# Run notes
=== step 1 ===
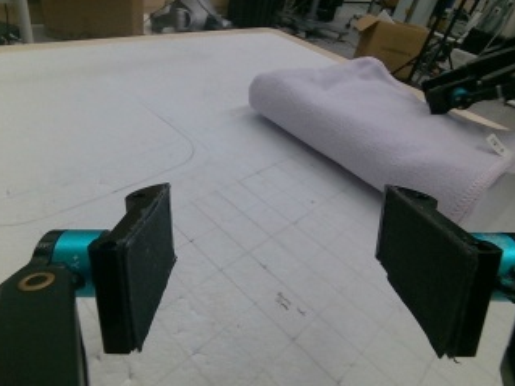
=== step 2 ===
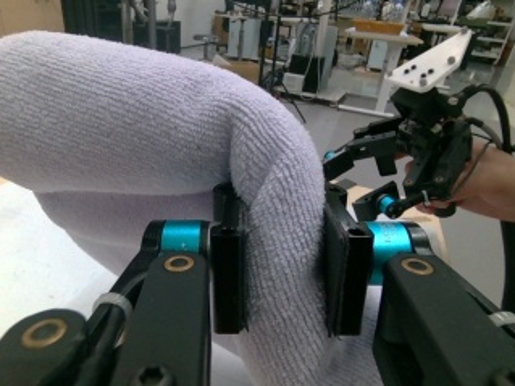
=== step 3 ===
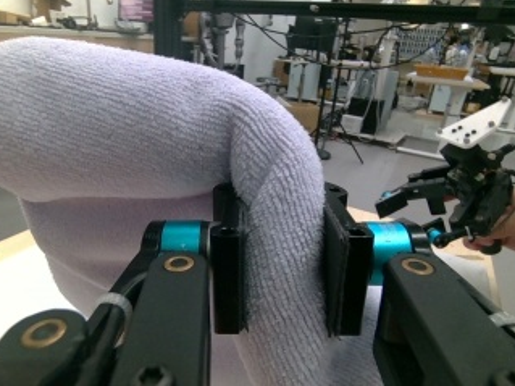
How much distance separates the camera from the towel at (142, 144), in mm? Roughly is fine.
Around 90 mm
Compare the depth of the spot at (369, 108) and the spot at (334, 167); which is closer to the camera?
The spot at (334, 167)
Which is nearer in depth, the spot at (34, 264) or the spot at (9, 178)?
The spot at (9, 178)
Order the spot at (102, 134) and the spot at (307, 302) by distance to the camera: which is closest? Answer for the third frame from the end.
The spot at (307, 302)
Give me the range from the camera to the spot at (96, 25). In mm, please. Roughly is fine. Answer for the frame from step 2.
Around 3003 mm
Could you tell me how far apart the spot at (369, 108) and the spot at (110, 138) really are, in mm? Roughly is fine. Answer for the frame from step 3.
Around 3585 mm
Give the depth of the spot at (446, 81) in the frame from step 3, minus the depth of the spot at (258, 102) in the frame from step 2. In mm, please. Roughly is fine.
2829 mm
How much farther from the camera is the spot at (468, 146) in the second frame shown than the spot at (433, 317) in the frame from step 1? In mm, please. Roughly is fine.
229 mm
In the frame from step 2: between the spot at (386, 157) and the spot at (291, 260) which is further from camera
The spot at (386, 157)
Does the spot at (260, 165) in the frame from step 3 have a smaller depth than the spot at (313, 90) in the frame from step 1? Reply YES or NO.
YES
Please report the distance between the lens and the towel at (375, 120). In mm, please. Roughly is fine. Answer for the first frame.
Around 266 mm
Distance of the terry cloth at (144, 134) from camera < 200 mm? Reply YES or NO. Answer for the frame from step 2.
YES
